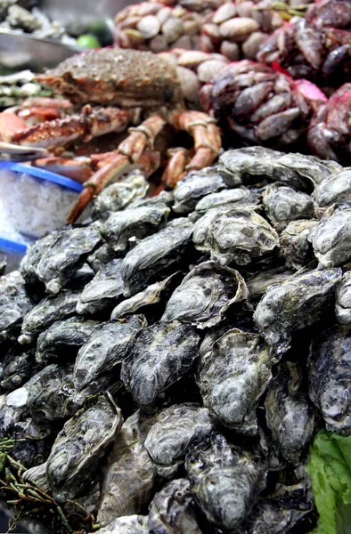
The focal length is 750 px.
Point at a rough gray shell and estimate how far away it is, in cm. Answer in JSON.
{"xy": [82, 447], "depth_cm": 63.1}
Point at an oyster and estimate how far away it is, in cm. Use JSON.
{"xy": [127, 472], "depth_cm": 63.1}
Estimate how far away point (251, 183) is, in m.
0.811
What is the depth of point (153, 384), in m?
0.623
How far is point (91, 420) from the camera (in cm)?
64.5
